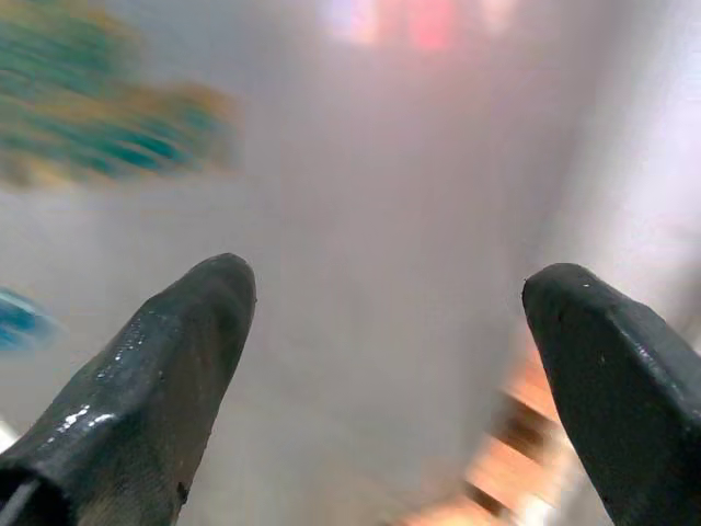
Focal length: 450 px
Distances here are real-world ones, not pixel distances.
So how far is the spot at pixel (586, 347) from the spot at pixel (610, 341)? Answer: Approximately 0.007 meters.
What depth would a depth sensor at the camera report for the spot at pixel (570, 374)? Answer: Approximately 0.084 meters.
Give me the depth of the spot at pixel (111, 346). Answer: Approximately 0.064 meters.
